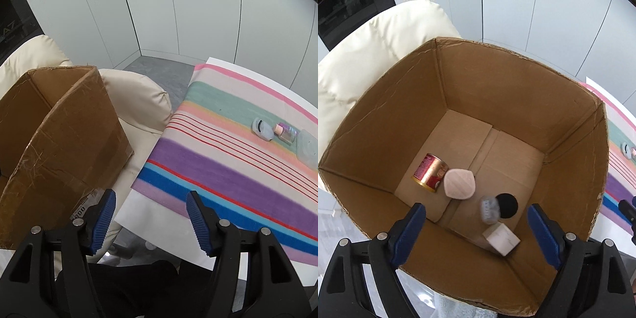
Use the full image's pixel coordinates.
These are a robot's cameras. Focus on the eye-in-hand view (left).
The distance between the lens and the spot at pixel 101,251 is 27.5 cm.
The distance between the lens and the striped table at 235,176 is 24.5 cm.
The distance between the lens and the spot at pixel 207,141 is 27.8 cm.
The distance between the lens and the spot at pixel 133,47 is 112.7 cm.
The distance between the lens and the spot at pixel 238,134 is 27.7 cm.
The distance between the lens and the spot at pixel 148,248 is 61.2 cm.
